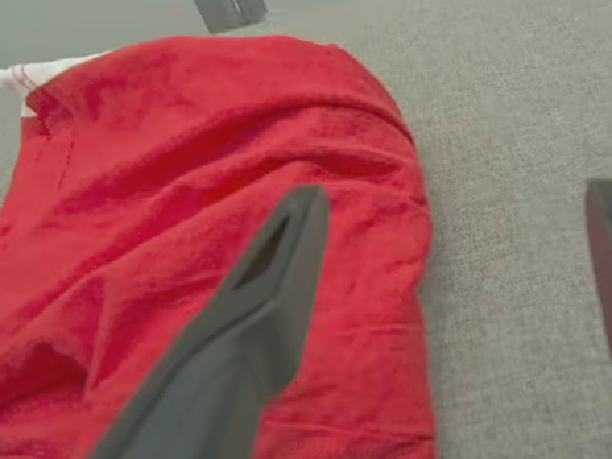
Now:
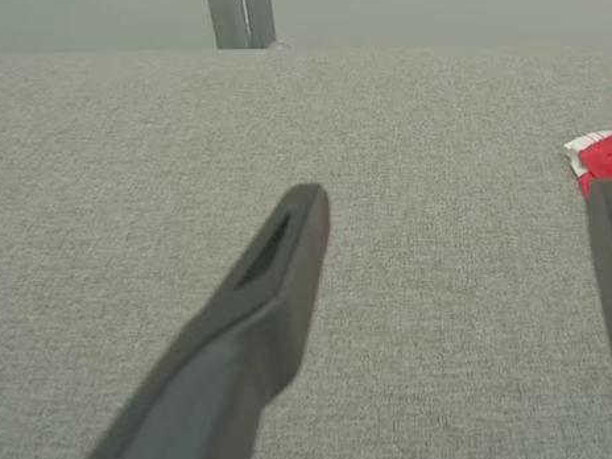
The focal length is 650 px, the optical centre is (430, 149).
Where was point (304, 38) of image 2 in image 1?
[295, 0]
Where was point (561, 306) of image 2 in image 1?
[589, 285]
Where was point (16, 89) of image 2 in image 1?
out of view
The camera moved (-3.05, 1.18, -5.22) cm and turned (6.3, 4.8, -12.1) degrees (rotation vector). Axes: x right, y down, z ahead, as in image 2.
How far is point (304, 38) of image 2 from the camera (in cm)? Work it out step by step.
Same point in image 1: (295, 0)
Lens distortion: small
With the camera's turn undone = (295, 0) rotated by (-6.3, -4.8, 12.1) degrees = (268, 41)
Parallax in x = 268 - 304 = -36 px
Pixels from centre = 268 - 430 = -162 px
Depth = (focal length · move right - pixels from centre · move ahead) / parallax = (650 · (-3.05) - (-162) · (-5.22)) / (-36) = (-1982.5 - 845.64) / (-36) = -2828.14 / (-36) = 78.6 cm
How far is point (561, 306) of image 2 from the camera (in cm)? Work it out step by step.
Same point in image 1: (589, 285)
Lens distortion: small
With the camera's turn undone = (589, 285) rotated by (-6.3, -4.8, 12.1) degrees = (497, 384)
Parallax in y = 384 - 306 = 78 px
Pixels from centre = 384 - 149 = 235 px
Depth = (focal length · move down - pixels from centre · move ahead) / parallax = (650 · 1.18 - 235 · (-5.22)) / 78 = (767 - (-1226.7)) / 78 = 1993.7 / 78 = 25.6 cm
